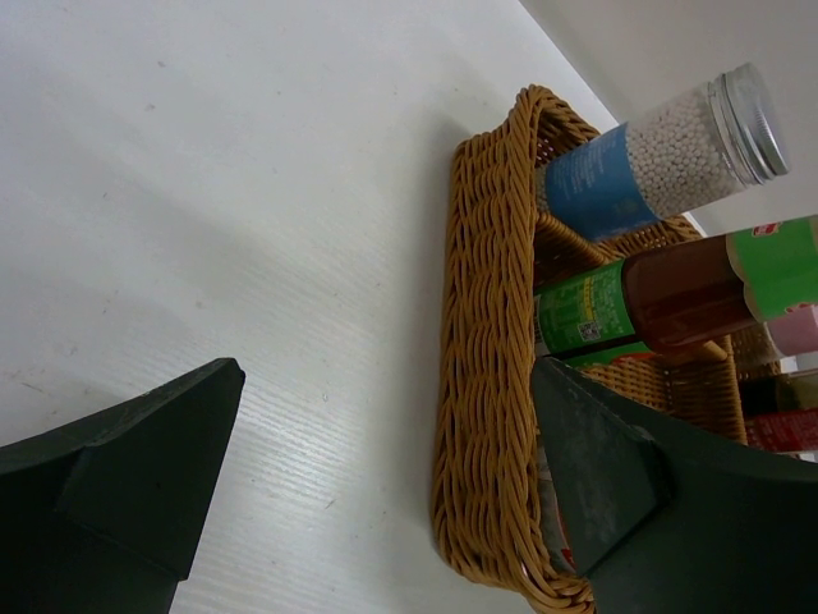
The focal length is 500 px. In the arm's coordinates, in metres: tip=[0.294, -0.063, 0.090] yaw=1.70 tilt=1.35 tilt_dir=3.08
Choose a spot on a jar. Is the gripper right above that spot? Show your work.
Jar: pixel (708, 143)
Where the gripper would land: (263, 411)
Gap right in the image ≈ 0.143 m
Gap up in the image ≈ 0.124 m
Image right, in the arm's axes = (cos(yaw), sin(yaw)) = (cos(1.70), sin(1.70)) = (-0.129, 0.992)
Image up, in the arm's axes = (-sin(yaw), cos(yaw)) = (-0.992, -0.129)
Move = gap right * image right + gap up * image up = 0.143 * (-0.129, 0.992) + 0.124 * (-0.992, -0.129) = (-0.141, 0.126) m
Goal = tip + move = (0.294, -0.063) + (-0.141, 0.126) = (0.153, 0.063) m
Length of the move = sqrt((-0.141)^2 + 0.126^2) = 0.189 m
Lined up (within 0.02 m)? 0.189 >= 0.02, so no
